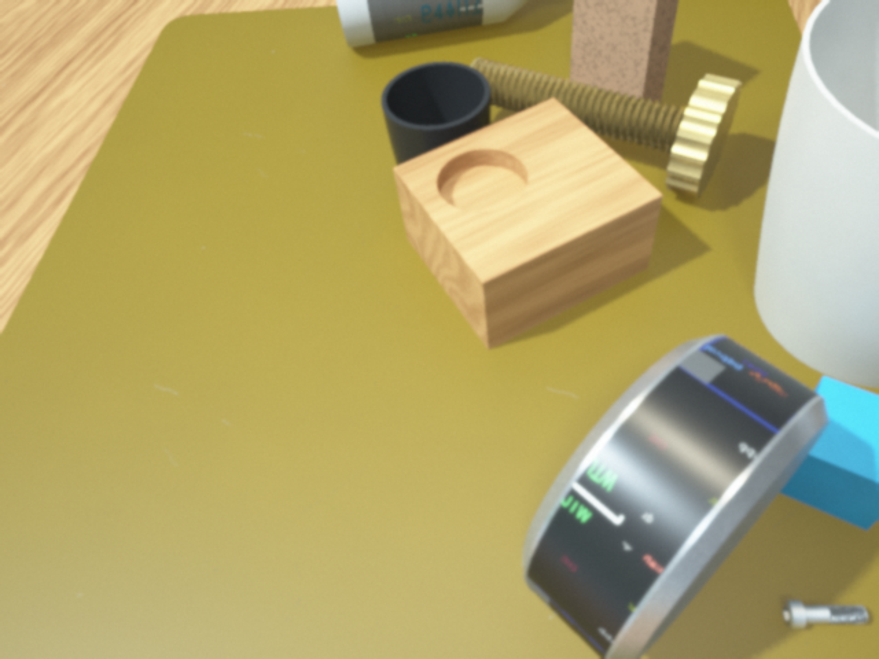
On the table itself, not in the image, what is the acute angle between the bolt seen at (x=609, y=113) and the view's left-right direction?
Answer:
Around 30 deg.
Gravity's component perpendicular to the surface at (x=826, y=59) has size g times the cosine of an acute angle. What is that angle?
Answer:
Around 85 deg.
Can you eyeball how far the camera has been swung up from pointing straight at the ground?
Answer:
Around 36 deg.
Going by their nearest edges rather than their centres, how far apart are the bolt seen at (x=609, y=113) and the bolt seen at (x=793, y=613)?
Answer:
Around 15.6 centimetres.
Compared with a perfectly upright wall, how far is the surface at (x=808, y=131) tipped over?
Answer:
Around 3 deg.
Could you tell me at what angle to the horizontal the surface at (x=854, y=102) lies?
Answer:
Around 83 deg.
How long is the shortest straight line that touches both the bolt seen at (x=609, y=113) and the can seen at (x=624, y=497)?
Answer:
Around 10.2 centimetres.
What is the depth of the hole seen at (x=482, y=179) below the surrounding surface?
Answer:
Around 0.9 centimetres.
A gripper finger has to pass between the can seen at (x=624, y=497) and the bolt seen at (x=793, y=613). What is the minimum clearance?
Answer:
Around 1.8 centimetres.
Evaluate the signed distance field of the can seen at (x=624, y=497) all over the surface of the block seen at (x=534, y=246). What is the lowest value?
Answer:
Around 6.5 centimetres.
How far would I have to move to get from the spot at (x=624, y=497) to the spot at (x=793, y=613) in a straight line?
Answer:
Around 8.9 centimetres.
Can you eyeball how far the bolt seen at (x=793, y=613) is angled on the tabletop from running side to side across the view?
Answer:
Around 2 deg.
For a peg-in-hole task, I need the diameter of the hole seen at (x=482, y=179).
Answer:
Around 3.5 centimetres.
